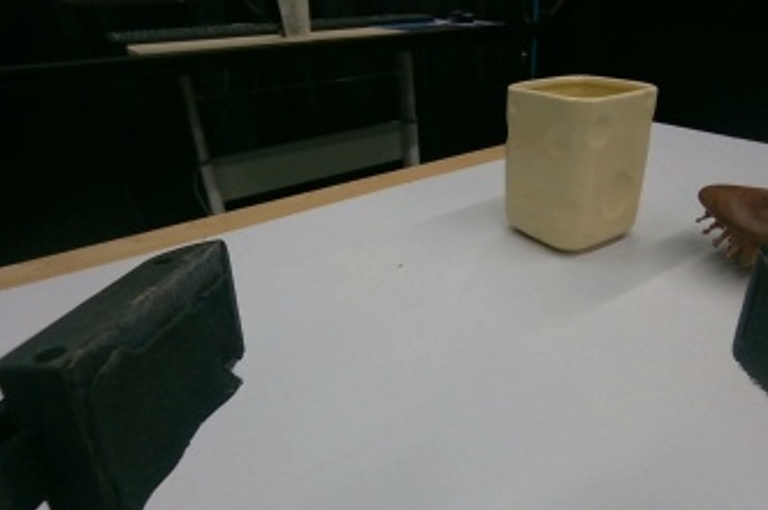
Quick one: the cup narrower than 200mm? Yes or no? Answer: Yes.
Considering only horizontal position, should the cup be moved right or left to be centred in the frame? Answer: Left.
